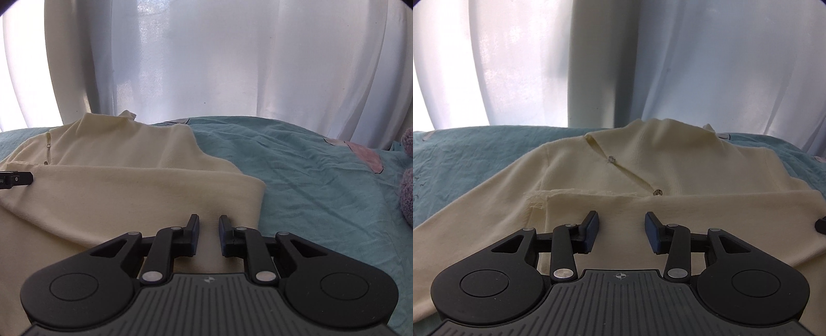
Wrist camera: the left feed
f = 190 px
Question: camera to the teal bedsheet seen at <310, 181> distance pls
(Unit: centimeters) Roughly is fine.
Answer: 22

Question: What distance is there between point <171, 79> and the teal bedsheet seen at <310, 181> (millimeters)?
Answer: 313

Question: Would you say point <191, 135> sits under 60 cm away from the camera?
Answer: yes

